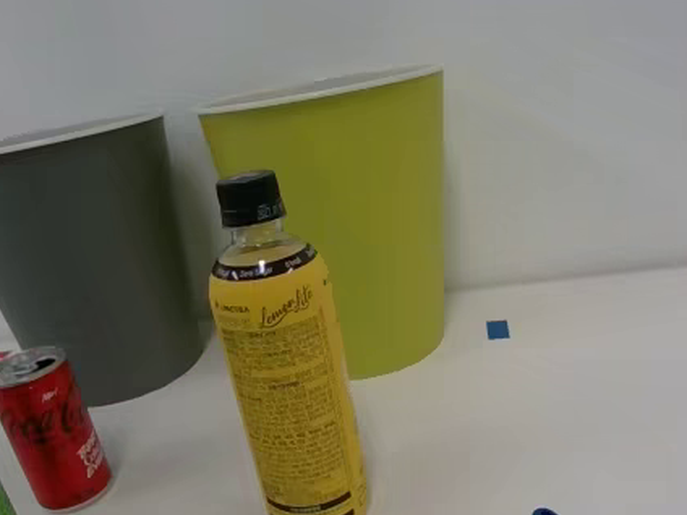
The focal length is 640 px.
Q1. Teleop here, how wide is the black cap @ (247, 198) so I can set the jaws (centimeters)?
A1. About 2.9 cm.

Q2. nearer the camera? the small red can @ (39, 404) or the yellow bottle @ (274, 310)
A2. The yellow bottle sits closer.

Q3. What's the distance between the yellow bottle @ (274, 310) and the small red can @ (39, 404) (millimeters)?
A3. My estimate is 189 mm.

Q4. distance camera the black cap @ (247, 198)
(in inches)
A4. It's 11.9 in away.

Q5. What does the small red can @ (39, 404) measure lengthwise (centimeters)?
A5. close to 11.4 cm

